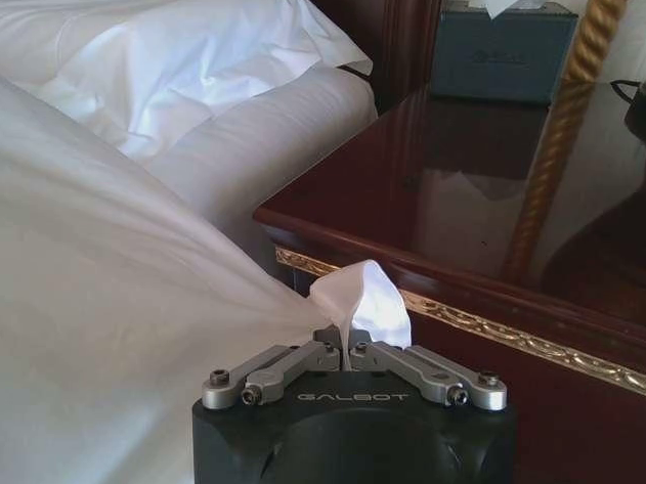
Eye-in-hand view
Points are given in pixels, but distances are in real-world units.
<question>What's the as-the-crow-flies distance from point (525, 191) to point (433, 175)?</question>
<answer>2.5 inches.</answer>
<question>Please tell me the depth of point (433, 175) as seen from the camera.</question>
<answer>11.7 inches.</answer>
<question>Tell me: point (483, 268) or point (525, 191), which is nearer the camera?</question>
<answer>Point (483, 268).</answer>
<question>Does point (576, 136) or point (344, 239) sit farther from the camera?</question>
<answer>Point (576, 136).</answer>
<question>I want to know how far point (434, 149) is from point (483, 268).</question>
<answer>5.5 inches.</answer>
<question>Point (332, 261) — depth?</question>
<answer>9.7 inches.</answer>
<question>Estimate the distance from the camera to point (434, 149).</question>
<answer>13.0 inches.</answer>
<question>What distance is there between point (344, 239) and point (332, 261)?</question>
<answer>0.7 inches.</answer>
